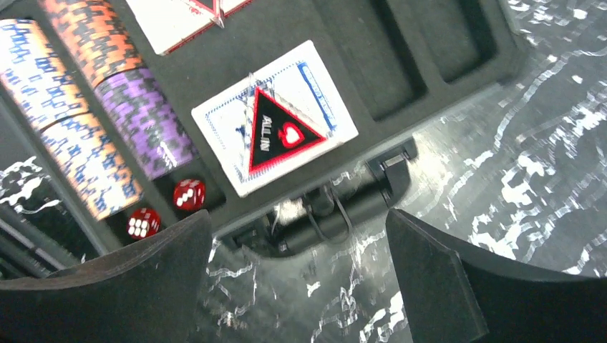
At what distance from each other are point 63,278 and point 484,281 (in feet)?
0.309

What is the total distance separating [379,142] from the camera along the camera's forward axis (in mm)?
208

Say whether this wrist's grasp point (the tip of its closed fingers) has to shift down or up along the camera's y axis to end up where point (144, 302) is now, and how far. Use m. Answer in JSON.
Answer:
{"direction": "down", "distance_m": 0.018}

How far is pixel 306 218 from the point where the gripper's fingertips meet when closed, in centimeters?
11.1

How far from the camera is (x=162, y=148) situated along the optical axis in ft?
0.653

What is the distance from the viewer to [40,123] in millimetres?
199

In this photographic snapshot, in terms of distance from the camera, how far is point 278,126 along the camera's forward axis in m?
0.198

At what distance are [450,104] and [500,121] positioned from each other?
0.278 ft

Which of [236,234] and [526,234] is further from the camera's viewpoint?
[526,234]

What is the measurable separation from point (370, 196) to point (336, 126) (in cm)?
7.4

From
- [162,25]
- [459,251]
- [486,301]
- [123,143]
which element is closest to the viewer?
[486,301]

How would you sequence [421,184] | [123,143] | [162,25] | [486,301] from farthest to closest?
[421,184]
[123,143]
[162,25]
[486,301]

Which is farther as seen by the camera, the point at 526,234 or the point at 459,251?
the point at 526,234

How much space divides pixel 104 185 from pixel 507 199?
31.6cm

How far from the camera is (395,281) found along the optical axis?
286mm

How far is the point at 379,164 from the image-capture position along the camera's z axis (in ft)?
0.714

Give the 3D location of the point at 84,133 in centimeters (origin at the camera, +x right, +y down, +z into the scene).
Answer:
(-14.6, -2.7, 20.5)

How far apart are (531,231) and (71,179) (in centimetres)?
36.7

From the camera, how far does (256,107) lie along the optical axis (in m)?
0.195

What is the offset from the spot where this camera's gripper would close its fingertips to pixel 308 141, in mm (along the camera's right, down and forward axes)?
(11, -39, 51)

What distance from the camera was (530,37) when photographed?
0.242 metres

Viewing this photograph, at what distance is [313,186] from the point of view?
0.216m

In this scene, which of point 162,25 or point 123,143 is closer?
point 162,25

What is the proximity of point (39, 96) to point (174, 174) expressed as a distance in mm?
95

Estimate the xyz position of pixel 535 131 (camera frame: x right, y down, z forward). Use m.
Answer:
(0.192, -0.036, 0.255)

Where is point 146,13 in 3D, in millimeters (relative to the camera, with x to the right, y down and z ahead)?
(-99, -101, 193)

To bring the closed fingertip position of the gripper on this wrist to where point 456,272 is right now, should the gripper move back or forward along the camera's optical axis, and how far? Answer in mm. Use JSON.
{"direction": "back", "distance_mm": 67}
